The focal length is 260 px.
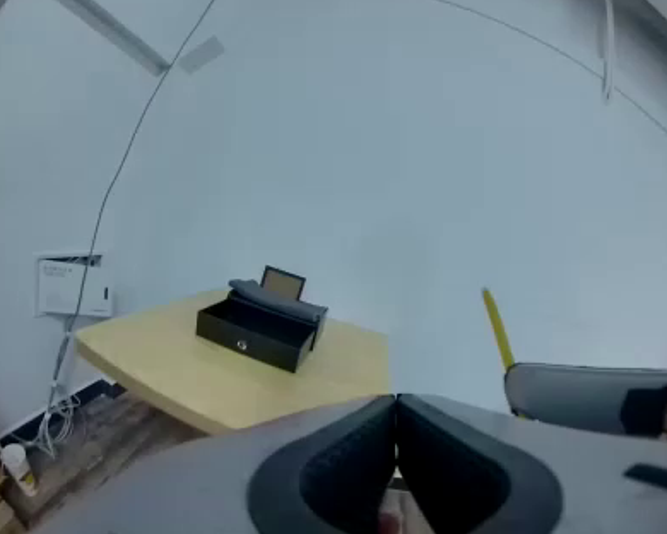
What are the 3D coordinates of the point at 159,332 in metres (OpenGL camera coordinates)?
(-0.370, -0.136, -0.510)

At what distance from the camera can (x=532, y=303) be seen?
31.71 inches

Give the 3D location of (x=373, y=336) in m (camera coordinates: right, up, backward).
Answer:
(0.132, -0.237, -0.854)

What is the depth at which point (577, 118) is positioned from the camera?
2.293ft

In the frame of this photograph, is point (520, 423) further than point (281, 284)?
No

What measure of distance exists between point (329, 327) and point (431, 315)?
0.369m

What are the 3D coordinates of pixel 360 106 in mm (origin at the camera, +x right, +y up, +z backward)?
(77, 583, -850)

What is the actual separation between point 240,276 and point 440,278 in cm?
73.2

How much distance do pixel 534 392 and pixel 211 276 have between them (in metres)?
1.061

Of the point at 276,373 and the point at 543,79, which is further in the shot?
the point at 543,79

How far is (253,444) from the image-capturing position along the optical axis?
0.227 feet

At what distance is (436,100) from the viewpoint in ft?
2.632

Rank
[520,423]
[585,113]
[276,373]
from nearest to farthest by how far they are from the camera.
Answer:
1. [520,423]
2. [276,373]
3. [585,113]

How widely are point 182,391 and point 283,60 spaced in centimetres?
112.2

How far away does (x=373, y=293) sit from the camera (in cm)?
89.8

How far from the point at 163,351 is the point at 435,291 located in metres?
0.800

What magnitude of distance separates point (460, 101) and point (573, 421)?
3.482 feet

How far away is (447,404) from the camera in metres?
0.087

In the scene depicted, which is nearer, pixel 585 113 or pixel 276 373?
pixel 276 373

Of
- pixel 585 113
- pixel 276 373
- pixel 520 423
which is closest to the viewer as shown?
pixel 520 423

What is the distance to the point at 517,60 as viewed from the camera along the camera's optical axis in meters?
0.724

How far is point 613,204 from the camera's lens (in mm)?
702

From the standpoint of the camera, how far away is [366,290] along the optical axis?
0.901 metres
